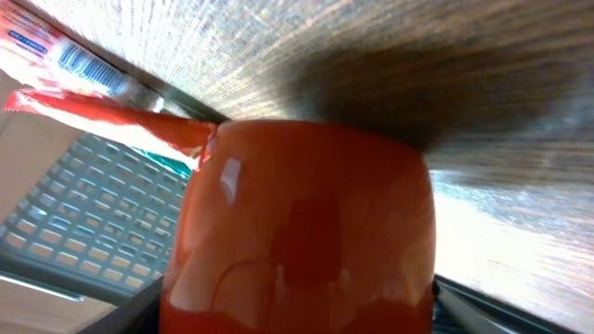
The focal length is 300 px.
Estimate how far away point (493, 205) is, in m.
0.082
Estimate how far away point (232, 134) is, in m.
0.071
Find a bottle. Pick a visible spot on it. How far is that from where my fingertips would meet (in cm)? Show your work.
Where the fingertips would meet: pixel (293, 276), depth ≈ 9.5 cm
Bottle: pixel (306, 213), depth ≈ 6.2 cm
Ahead = object depth − fingertip depth = 6.2 − 9.5 = -3.3 cm
Right of the fingertips ≈ 0.3 cm
Down from the fingertips ≈ -2.5 cm
Distance = √(ahead² + right² + down²) = √((-3.3)² + 0.3² + (-2.5)²) = 4.2 cm
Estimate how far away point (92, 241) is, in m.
0.477
